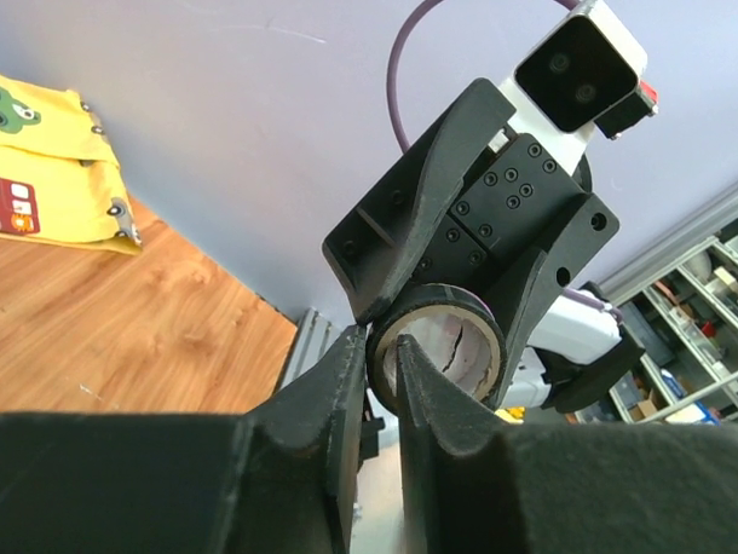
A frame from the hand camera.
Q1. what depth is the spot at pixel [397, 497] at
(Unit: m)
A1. About 0.671 m

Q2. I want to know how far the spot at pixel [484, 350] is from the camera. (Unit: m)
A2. About 0.144 m

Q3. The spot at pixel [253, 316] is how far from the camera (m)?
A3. About 0.696 m

